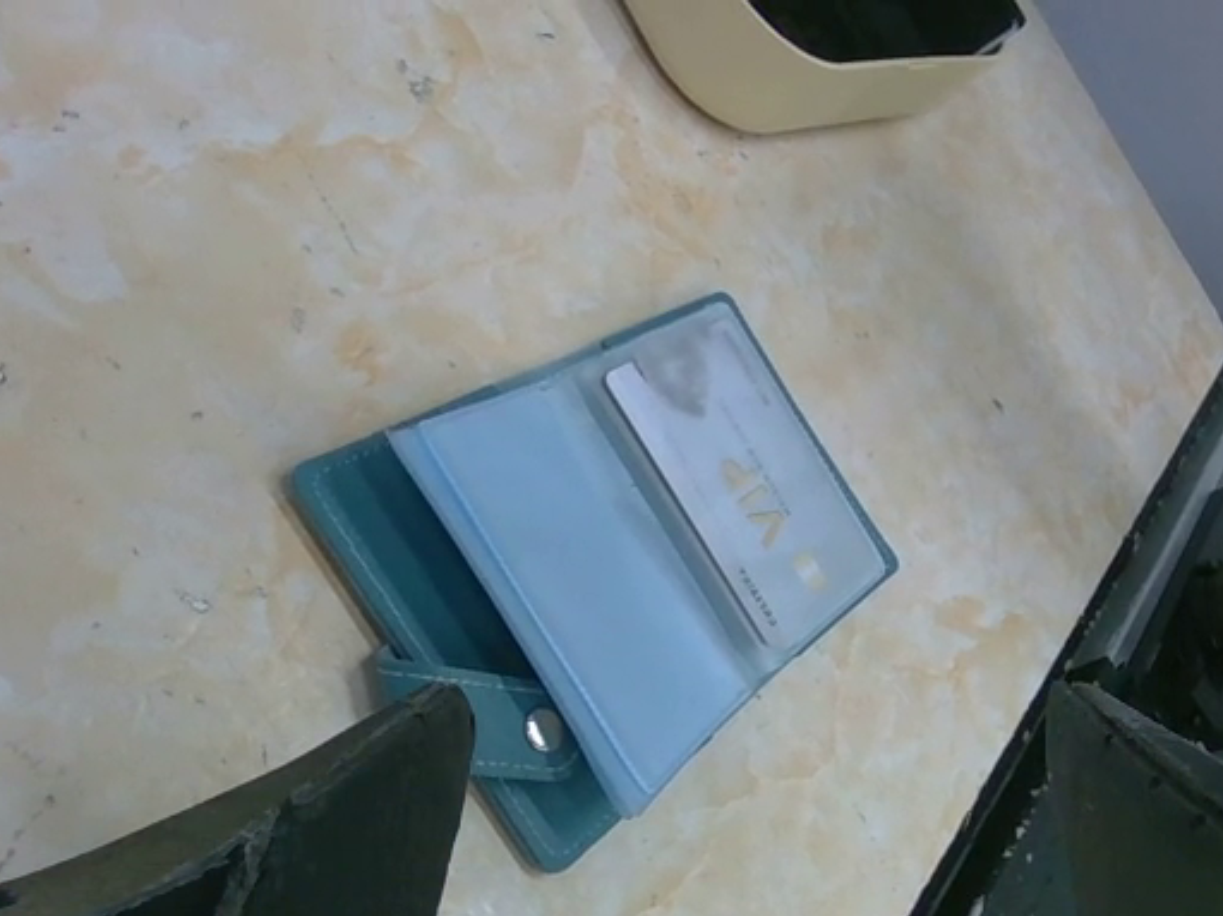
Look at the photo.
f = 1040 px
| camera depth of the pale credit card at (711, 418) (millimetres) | 290 |
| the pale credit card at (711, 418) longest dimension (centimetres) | 8.6 |
